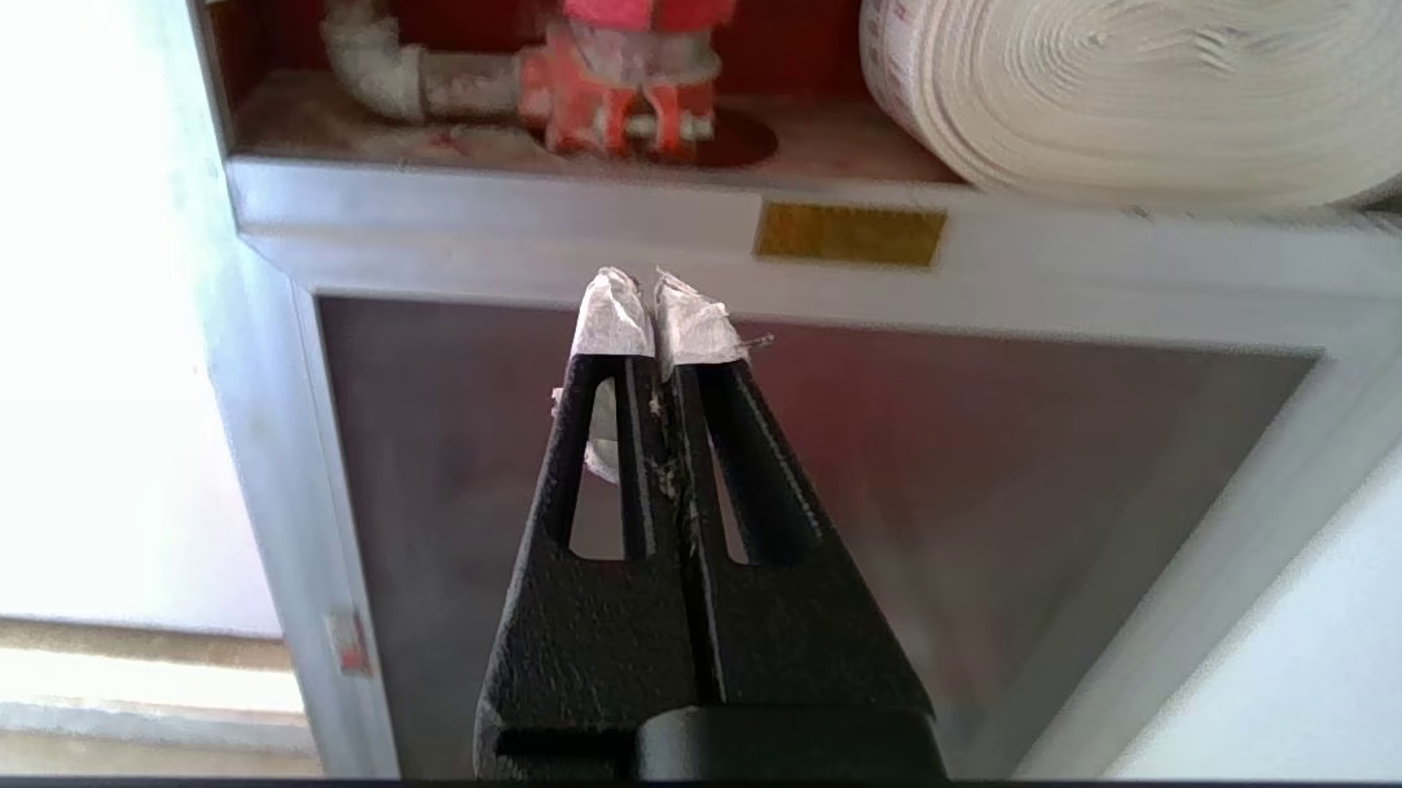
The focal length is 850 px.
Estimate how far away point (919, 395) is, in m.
0.494
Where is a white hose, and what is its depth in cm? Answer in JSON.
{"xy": [1137, 17], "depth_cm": 40.1}
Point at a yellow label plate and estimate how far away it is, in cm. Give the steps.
Position in the image: (826, 233)
Edges: (758, 230), (940, 240)
Span in pixels = √((940 − 758)² + (240 − 230)²) = 182 px
Real span ≈ 9.3 cm
Distance = focal length × real span ÷ span in pixels = 850 × 9.3 ÷ 182 = 43.4 cm
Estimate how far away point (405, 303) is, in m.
0.466
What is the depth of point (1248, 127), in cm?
42.2
